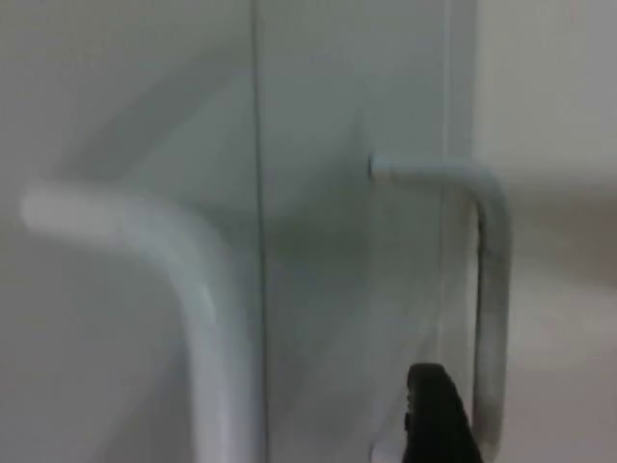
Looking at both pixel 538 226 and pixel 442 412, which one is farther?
pixel 538 226

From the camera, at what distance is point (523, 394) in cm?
17.3

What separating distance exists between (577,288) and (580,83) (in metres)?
0.054

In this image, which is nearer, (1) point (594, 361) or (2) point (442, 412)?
(2) point (442, 412)

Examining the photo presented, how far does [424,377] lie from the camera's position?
109mm

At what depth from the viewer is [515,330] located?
0.563 ft

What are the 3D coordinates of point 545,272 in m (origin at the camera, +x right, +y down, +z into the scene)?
(0.064, 0.008, 0.164)

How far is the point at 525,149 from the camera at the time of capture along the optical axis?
0.162 m

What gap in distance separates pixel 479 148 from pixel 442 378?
0.273 ft

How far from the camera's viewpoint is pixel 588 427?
164 millimetres

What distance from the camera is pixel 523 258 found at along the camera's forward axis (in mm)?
167

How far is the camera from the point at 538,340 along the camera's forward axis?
0.168 meters

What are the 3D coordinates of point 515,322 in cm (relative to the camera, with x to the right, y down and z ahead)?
(5.8, 2.3, 17.1)

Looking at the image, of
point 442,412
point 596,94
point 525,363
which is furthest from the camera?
point 525,363

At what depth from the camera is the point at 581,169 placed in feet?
0.507

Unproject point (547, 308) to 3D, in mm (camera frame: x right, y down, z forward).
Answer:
(65, 18, 165)

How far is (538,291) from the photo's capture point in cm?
16.6

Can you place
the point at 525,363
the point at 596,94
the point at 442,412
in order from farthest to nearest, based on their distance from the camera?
1. the point at 525,363
2. the point at 596,94
3. the point at 442,412

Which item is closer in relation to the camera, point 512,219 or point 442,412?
point 442,412

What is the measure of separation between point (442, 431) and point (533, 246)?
3.54 inches

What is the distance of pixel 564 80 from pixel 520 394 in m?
0.088
